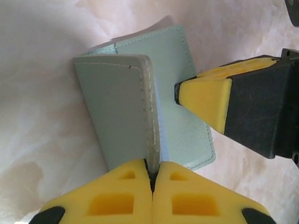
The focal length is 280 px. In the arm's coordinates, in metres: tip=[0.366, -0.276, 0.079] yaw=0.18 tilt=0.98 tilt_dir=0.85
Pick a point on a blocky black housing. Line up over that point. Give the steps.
Blocky black housing: pixel (285, 107)
Going straight down, the gripper lands at: (52, 152)
Gap right in the picture ≈ 0.104 m
Gap up in the picture ≈ 0.021 m
Picture right, in the arm's axes = (cos(yaw), sin(yaw)) = (cos(0.18), sin(0.18)) = (0.984, 0.179)
Picture up, in the arm's axes = (-sin(yaw), cos(yaw)) = (-0.179, 0.984)
Move = gap right · picture right + gap up · picture up = 0.104 · (0.984, 0.179) + 0.021 · (-0.179, 0.984) = (0.099, 0.039) m
Goal = tip + move = (0.366, -0.276) + (0.099, 0.039) = (0.465, -0.237) m
Length of the move = √(0.099² + 0.039²) = 0.106 m
Lined up before the move (within 0.02 m)? 0.106 ≥ 0.02, so no
